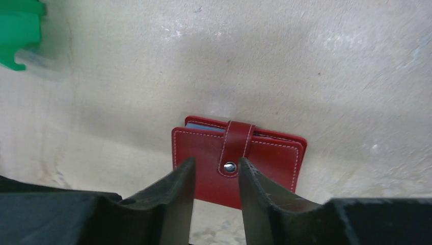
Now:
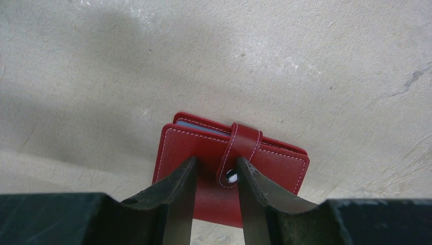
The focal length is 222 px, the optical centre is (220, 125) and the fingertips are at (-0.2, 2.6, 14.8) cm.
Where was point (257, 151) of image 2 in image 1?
[252, 144]
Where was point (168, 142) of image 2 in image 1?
[177, 141]
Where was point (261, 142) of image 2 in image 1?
[254, 135]
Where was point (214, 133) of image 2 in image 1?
[211, 131]
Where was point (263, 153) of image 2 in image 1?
[259, 145]
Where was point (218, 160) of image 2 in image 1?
[217, 153]
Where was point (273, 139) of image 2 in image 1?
[270, 130]
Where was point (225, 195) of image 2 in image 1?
[226, 183]
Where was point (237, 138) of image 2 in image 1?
[231, 134]
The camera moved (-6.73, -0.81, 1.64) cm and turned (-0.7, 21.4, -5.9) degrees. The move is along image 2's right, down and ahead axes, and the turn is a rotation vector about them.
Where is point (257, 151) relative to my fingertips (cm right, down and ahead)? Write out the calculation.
In image 1: (252, 144)
Lens distortion: small
Corrected for the turn = (252, 144) rotated by (0.7, -21.4, 5.9) degrees = (166, 140)
Parallax in x = 166 - 257 = -91 px
Pixels from centre = 166 - 220 = -54 px
Depth = (focal length * move right - pixels from centre * move ahead) / parallax = (222 * (-6.73) - (-54) * 1.64) / (-91) = (-1494.06 - (-88.56)) / (-91) = -1405.5 / (-91) = 15.4 cm
Right of the camera = (x - centre x) * depth / focal length = (257 - 220) * 15.4 / 222 = 2.6 cm
Down from the camera = (y - centre y) * depth / focal length = (151 - 125) * 15.4 / 222 = 1.8 cm
From the fingertips = (right, down, depth) - fingertips = (2.6, 1.8, 15.4) - (-0.2, 2.6, 14.8) = (2.8, -0.8, 0.6) cm
Between the fingers? maybe
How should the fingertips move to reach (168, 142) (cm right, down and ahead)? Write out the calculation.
In image 1: (177, 141)
Lens distortion: small
Corrected for the turn = (177, 141) rotated by (0.7, -21.4, 5.9) degrees = (78, 131)
Parallax in x = 78 - 168 = -90 px
Pixels from centre = 78 - 220 = -142 px
Depth = (focal length * move right - pixels from centre * move ahead) / parallax = (222 * (-6.73) - (-142) * 1.64) / (-90) = (-1494.06 - (-232.88)) / (-90) = -1261.18 / (-90) = 14.0 cm
Right of the camera = (x - centre x) * depth / focal length = (168 - 220) * 14.0 / 222 = -3.3 cm
Down from the camera = (y - centre y) * depth / focal length = (142 - 125) * 14.0 / 222 = 1.1 cm
From the fingertips = (right, down, depth) - fingertips = (-3.3, 1.1, 14.0) - (-0.2, 2.6, 14.8) = (-3.1, -1.5, -0.8) cm
Between the fingers? maybe
